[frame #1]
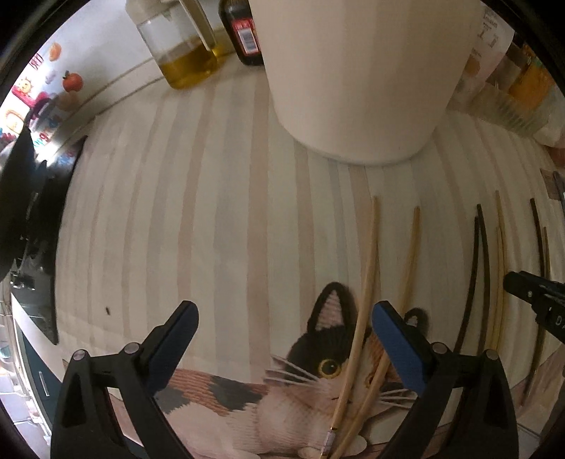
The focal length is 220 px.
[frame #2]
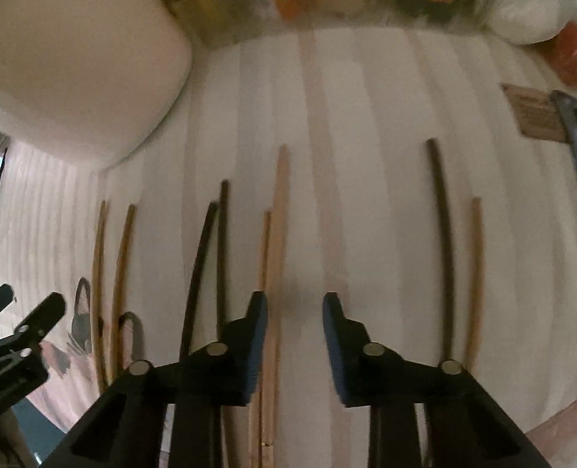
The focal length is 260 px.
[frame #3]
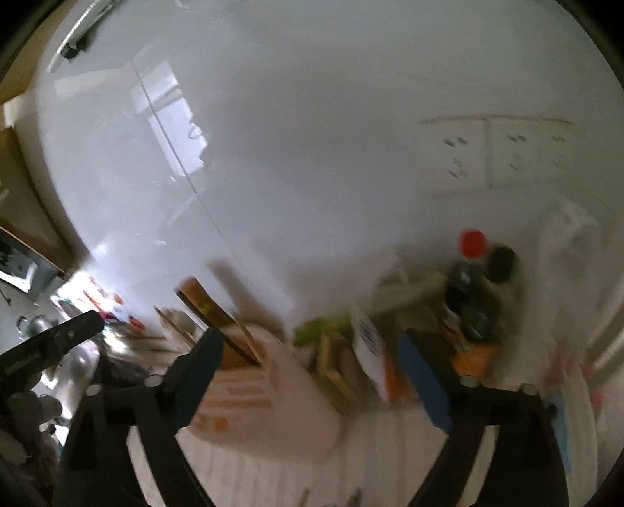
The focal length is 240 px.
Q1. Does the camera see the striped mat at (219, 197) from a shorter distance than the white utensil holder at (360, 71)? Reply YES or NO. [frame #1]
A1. NO

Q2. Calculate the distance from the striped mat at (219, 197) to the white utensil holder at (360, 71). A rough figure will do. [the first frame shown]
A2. Straight line: 14 cm.

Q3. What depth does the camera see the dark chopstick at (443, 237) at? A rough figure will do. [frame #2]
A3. The dark chopstick at (443, 237) sits about 12 cm away.

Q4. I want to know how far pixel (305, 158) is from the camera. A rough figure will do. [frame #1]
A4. Somewhere near 16 cm.

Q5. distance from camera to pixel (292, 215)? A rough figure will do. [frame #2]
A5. Its depth is about 14 cm.

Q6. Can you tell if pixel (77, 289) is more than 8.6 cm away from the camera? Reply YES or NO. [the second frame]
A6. YES

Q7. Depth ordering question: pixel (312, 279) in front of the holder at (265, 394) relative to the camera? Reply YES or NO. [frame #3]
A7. NO

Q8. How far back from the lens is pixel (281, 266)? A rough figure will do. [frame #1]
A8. Estimated at 15 cm.

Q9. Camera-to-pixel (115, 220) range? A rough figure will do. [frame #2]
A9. That's 17 cm.

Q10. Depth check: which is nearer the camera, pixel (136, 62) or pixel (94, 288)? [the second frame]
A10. Pixel (136, 62) is closer.

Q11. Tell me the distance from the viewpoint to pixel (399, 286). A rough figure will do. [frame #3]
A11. 30 cm, roughly.

